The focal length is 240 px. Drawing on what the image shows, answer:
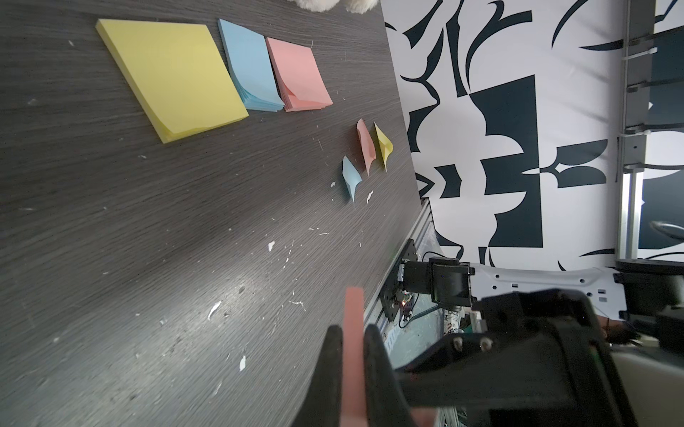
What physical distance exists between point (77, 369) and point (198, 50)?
221 mm

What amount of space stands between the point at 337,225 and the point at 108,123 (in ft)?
0.855

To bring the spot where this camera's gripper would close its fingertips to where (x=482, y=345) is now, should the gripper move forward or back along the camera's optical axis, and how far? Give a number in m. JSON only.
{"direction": "forward", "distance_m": 0.024}

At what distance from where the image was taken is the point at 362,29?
47.6 cm

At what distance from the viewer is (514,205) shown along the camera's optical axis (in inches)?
26.17

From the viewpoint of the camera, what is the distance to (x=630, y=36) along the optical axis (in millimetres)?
444

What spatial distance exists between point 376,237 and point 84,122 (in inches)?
15.81

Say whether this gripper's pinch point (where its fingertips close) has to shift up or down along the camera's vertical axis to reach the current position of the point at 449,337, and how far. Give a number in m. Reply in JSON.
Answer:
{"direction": "down", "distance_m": 0.018}

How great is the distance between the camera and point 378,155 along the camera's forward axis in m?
0.500

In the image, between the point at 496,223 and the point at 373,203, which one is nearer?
the point at 373,203

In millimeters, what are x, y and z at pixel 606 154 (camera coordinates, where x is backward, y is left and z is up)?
(-536, -580, 107)

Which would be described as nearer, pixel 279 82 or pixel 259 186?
pixel 259 186

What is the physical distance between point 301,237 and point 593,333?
10.03 inches

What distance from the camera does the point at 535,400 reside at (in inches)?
3.35

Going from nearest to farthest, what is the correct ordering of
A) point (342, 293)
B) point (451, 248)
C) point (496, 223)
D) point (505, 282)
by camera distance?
point (342, 293) → point (505, 282) → point (496, 223) → point (451, 248)

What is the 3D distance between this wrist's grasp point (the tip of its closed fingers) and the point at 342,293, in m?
0.274

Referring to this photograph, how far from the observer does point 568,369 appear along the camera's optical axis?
0.088 metres

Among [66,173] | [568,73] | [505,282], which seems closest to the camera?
[66,173]

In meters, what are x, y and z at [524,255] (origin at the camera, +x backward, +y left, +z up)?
(-0.703, -0.518, -0.138)

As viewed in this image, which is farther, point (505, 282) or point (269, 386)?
point (505, 282)

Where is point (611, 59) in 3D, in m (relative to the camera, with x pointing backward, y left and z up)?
(-0.479, -0.529, 0.276)

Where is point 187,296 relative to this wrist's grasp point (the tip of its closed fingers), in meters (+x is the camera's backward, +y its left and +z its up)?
(-0.094, 0.127, -0.017)

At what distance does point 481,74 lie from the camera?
0.589 meters

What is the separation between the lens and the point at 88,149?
0.485 ft

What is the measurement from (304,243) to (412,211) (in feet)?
1.357

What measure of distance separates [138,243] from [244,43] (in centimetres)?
19.6

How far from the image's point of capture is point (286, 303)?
0.886 feet
